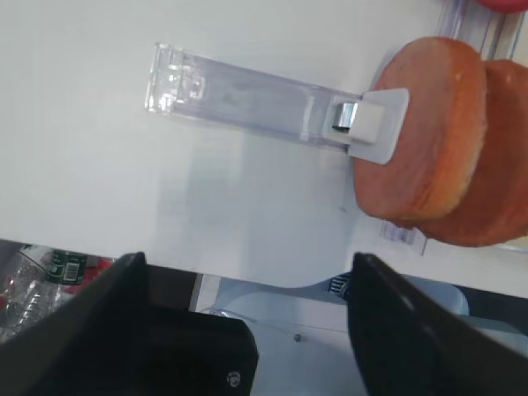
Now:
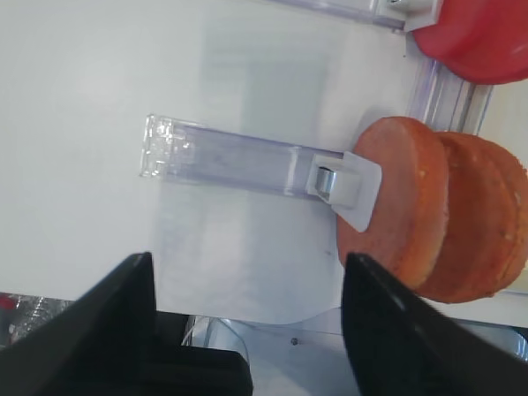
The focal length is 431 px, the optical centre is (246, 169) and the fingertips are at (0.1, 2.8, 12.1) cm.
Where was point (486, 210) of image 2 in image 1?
[523, 134]
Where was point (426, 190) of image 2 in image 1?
[462, 94]
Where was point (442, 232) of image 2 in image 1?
[480, 142]
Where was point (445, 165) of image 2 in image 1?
[483, 71]
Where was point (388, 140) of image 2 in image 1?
[415, 61]
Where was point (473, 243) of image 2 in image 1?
[508, 172]
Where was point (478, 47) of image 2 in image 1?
out of view
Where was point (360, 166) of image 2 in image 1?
[383, 98]
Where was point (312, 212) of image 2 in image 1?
[327, 161]
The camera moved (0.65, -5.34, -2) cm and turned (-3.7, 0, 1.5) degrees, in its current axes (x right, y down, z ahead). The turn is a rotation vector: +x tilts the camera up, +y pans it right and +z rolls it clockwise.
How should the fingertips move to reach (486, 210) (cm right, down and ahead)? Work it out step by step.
In image 1: (523, 134)
Lens distortion: small
Corrected for the turn = (523, 134) rotated by (3.7, 0, -1.5) degrees = (524, 98)
Parallax in y = 98 - 210 = -112 px
Pixels from centre = 98 - 169 = -71 px
Depth = (focal length × move down - pixels from centre × move ahead) / parallax = (431 × (-5.34) - (-71) × (-2)) / (-112) = (-2301.54 - 142) / (-112) = -2443.54 / (-112) = 21.8 cm
Right of the camera ≈ 12.0 cm
Down from the camera ≈ 2.0 cm
Offset = (right, down, depth) - fingertips = (12.0, 2.0, 21.8) - (0.1, 2.8, 12.1) = (11.9, -0.8, 9.7) cm
If I closed now, would that point be between the fingertips? no
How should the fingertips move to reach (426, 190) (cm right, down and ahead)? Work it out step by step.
In image 1: (462, 94)
Lens distortion: small
Corrected for the turn = (462, 94) rotated by (3.7, 0, -1.5) degrees = (463, 59)
Parallax in y = 59 - 190 = -131 px
Pixels from centre = 59 - 169 = -110 px
Depth = (focal length × move down - pixels from centre × move ahead) / parallax = (431 × (-5.34) - (-110) × (-2)) / (-131) = (-2301.54 - 220) / (-131) = -2521.54 / (-131) = 19.2 cm
Right of the camera = (x - centre x) × depth / focal length = (426 - 246) × 19.2 / 431 = 8.0 cm
Down from the camera = (y - centre y) × depth / focal length = (190 - 169) × 19.2 / 431 = 0.9 cm
Offset = (right, down, depth) - fingertips = (8.0, 0.9, 19.2) - (0.1, 2.8, 12.1) = (7.9, -1.9, 7.1) cm
If I closed now, would that point be between the fingertips? no
